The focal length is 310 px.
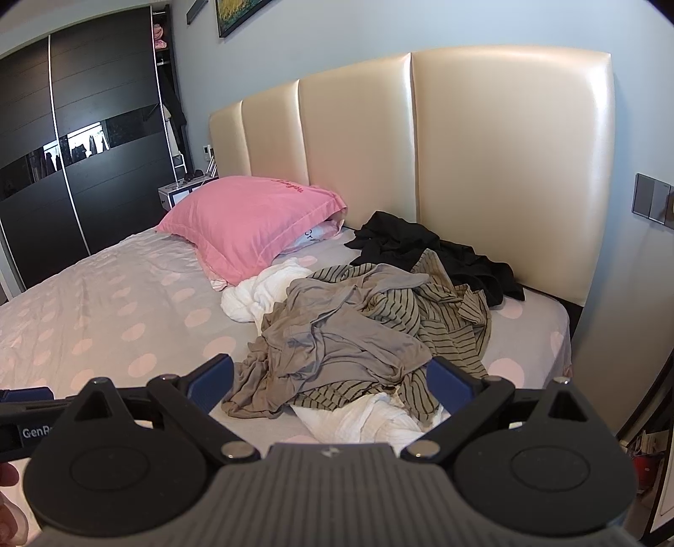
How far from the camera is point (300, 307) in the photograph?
0.519 metres

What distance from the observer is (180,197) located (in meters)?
1.731

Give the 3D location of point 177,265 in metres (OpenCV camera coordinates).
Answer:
(-0.536, -0.071, 1.021)

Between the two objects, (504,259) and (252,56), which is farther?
(252,56)

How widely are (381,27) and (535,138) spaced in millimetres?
569

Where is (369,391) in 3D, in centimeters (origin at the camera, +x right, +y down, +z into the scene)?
(5.1, 14.2, 40.9)

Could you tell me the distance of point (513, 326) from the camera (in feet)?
1.776

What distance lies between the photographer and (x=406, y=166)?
76.2 cm

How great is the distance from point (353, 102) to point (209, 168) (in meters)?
1.459

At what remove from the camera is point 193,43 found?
1575 millimetres

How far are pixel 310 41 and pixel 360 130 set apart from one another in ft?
1.588

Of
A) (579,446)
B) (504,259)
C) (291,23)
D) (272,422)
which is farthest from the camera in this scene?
(291,23)

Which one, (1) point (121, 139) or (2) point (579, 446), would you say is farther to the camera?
(1) point (121, 139)

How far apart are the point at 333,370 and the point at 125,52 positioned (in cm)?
280.3

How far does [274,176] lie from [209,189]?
0.297 metres

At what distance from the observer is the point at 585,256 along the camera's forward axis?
1.604 ft

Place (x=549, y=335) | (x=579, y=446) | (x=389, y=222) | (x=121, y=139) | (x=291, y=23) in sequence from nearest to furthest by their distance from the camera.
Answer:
(x=579, y=446) < (x=549, y=335) < (x=389, y=222) < (x=291, y=23) < (x=121, y=139)

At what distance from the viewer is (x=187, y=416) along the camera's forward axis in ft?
0.221

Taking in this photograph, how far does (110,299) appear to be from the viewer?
0.862 m

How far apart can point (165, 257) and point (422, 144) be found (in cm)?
98.6

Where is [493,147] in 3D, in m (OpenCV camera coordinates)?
(0.340, -0.289, 0.556)

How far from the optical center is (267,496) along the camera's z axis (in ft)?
0.144
